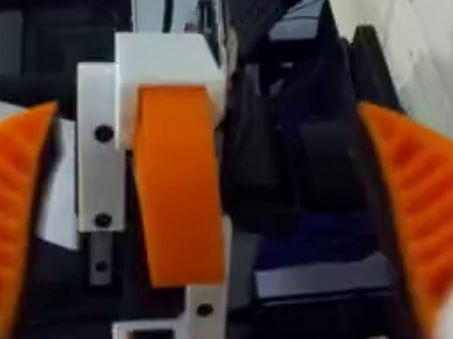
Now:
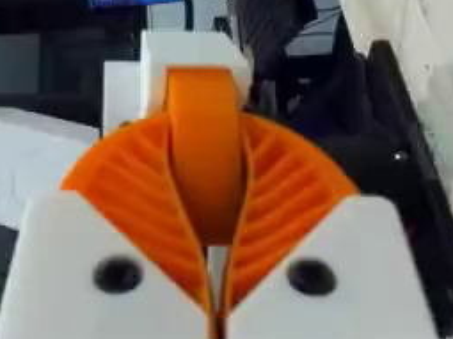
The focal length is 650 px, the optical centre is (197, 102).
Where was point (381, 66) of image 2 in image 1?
[364, 52]
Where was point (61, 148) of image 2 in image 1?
hidden
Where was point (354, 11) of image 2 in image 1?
out of view
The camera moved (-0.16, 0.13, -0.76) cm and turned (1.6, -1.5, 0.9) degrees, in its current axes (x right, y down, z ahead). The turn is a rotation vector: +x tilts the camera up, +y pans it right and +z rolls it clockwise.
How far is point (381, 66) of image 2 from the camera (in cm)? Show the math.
Same point in image 1: (364, 52)
Lens distortion: small
With the camera's turn undone = (364, 52) rotated by (-1.6, 1.5, -0.9) degrees = (381, 67)
Disparity in y = 67 - 66 = 1 px, too small to triangulate
Depth ≈ 46.1 cm
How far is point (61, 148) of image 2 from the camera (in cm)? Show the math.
Same point in image 1: hidden, so can't triangulate
Depth ≈ 30.0 cm
